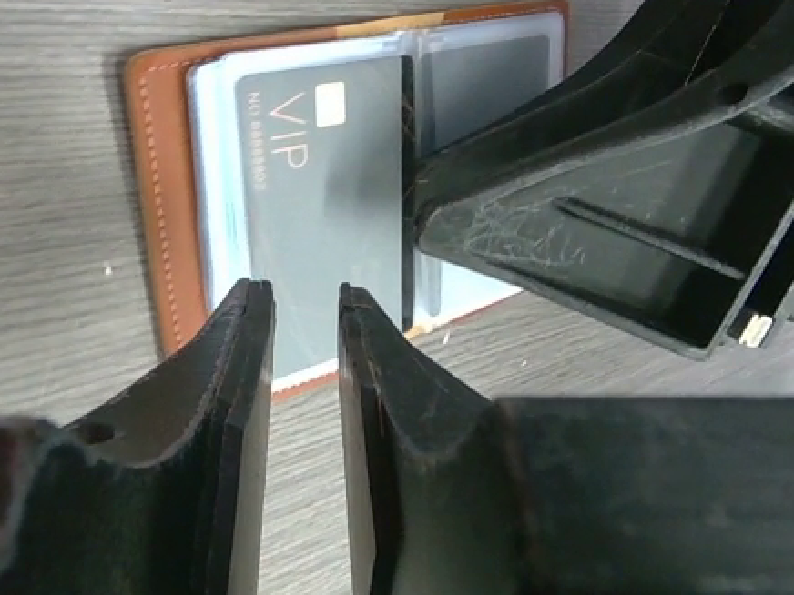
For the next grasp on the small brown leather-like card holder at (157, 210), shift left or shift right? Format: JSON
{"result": "left"}
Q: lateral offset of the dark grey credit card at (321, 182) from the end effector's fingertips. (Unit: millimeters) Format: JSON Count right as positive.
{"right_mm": 4}
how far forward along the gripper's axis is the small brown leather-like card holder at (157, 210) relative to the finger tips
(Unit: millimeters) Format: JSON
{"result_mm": 30}
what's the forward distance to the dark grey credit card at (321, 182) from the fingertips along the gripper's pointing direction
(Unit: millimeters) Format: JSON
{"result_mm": 48}
